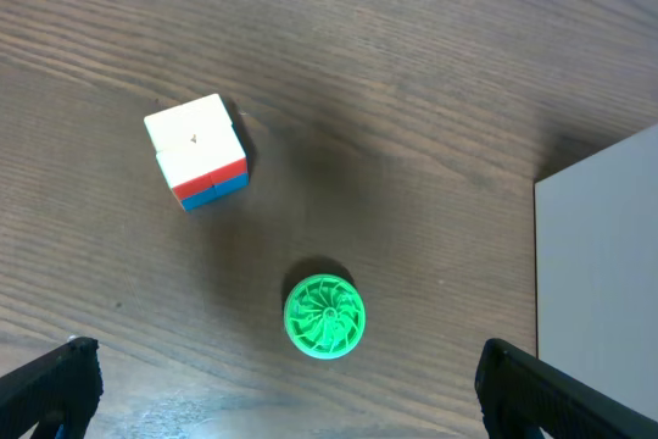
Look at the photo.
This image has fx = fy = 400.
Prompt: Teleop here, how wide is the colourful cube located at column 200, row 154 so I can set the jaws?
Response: 4.9 cm

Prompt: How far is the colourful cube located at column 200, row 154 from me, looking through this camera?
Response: 23.7 cm

